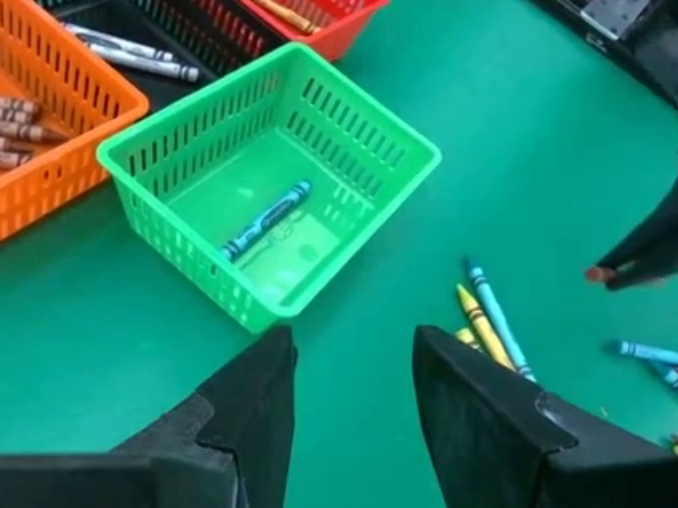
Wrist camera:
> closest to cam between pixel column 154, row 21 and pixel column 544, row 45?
pixel column 154, row 21
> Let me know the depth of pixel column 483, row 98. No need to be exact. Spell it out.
four hundred fifty-seven millimetres
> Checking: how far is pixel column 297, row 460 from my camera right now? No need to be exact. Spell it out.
two hundred thirty-seven millimetres
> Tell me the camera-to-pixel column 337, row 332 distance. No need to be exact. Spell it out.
two hundred eighty-one millimetres
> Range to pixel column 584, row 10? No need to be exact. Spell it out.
six hundred millimetres
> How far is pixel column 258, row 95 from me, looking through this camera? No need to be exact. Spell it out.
three hundred millimetres
